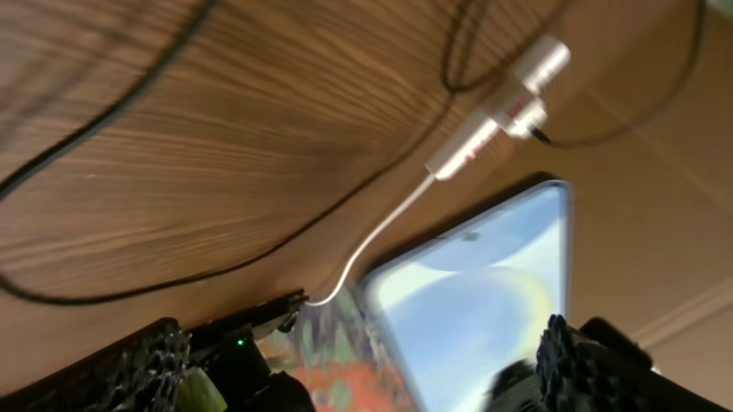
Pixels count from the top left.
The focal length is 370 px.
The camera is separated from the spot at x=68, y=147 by 16 centimetres.
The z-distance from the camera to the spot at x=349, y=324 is 105 centimetres.
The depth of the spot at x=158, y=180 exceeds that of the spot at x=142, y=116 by 4 centimetres.
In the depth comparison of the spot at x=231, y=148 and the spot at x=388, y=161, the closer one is the spot at x=231, y=148.
